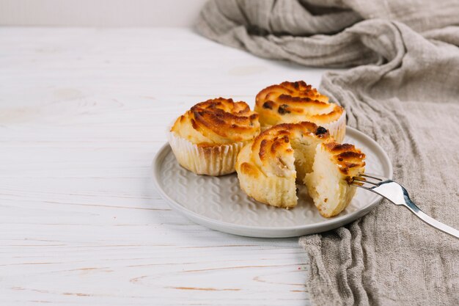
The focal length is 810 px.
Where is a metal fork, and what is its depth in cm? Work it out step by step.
Location: (399, 198)
Opposite edges: (360, 175), (458, 235)
Size in pixels = sqrt((458 - 360)^2 + (235 - 175)^2) = 115 px
True size: about 8.5 cm
Depth = focal length * true size / size in pixels = 810 * 8.5 / 115 = 59.9 cm
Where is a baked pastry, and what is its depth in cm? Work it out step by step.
Location: (213, 136)
Opposite edges: (176, 157), (253, 111)
Size in pixels = sqrt((253 - 176)^2 + (157 - 111)^2) = 90 px
True size: about 7.3 cm
Depth = focal length * true size / size in pixels = 810 * 7.3 / 90 = 65.7 cm
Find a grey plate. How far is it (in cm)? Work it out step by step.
Location: (251, 213)
Opposite edges: (166, 199), (377, 195)
Size in pixels = sqrt((377 - 166)^2 + (199 - 195)^2) = 211 px
True size: about 16.4 cm
Depth = focal length * true size / size in pixels = 810 * 16.4 / 211 = 63.0 cm
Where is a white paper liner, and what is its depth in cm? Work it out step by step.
Location: (204, 156)
Opposite edges: (172, 150), (235, 162)
Size in pixels = sqrt((235 - 172)^2 + (162 - 150)^2) = 64 px
True size: about 5.3 cm
Depth = focal length * true size / size in pixels = 810 * 5.3 / 64 = 67.1 cm
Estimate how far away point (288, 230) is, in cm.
58.5
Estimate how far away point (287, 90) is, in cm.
71.3
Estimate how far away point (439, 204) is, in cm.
64.2
